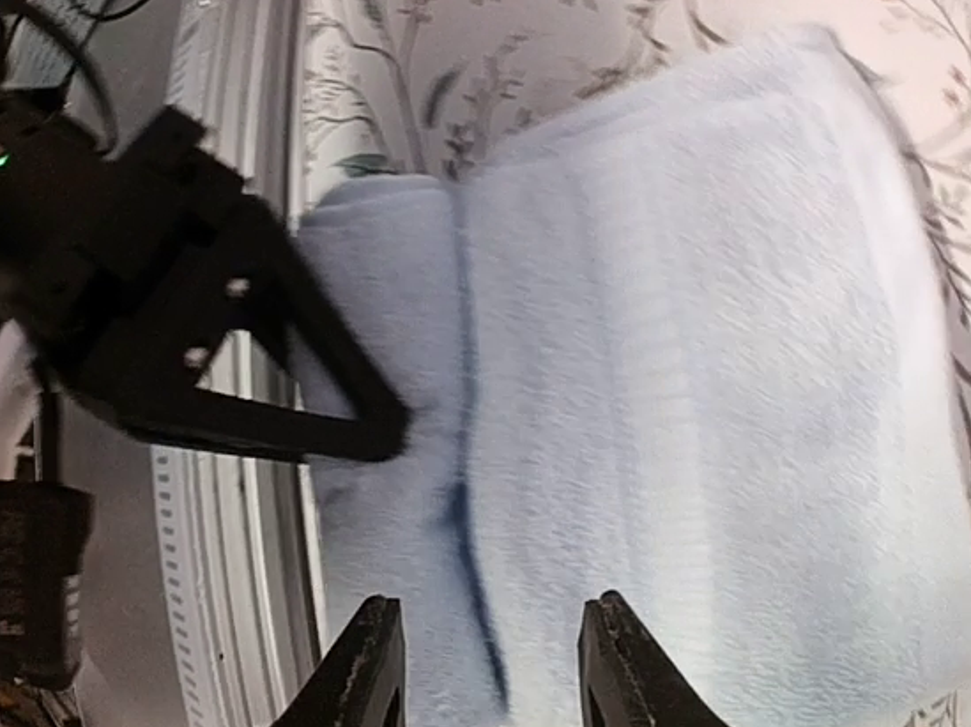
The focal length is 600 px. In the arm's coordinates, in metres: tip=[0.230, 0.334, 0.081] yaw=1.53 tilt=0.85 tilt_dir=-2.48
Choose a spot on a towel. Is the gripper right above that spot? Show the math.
Towel: at (715, 430)
Where the gripper would land: (631, 548)
Error right in the picture ≈ 0.022 m
Error up in the picture ≈ 0.029 m
Picture right, in the arm's axes = (cos(yaw), sin(yaw)) = (cos(1.53), sin(1.53)) = (0.041, 0.999)
Picture up, in the arm's axes = (-sin(yaw), cos(yaw)) = (-0.999, 0.041)
Move = error right * picture right + error up * picture up = 0.022 * (0.041, 0.999) + 0.029 * (-0.999, 0.041) = (-0.028, 0.023) m
New position = tip + move = (0.230, 0.334) + (-0.028, 0.023) = (0.202, 0.357) m
Distance to move = sqrt((-0.028)^2 + 0.023^2) = 0.036 m
Lined up (within 0.02 m)? 0.036 >= 0.02, so no
